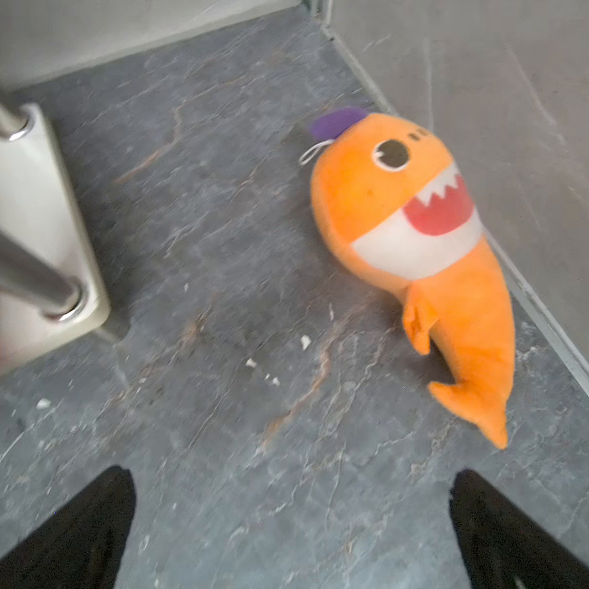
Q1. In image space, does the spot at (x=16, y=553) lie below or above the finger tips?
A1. Below

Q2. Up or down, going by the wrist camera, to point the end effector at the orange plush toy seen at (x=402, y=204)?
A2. up

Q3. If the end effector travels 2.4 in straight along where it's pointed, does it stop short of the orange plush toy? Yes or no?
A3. Yes

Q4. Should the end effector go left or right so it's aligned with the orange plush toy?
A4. right

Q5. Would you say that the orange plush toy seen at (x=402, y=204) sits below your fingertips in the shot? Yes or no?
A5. No

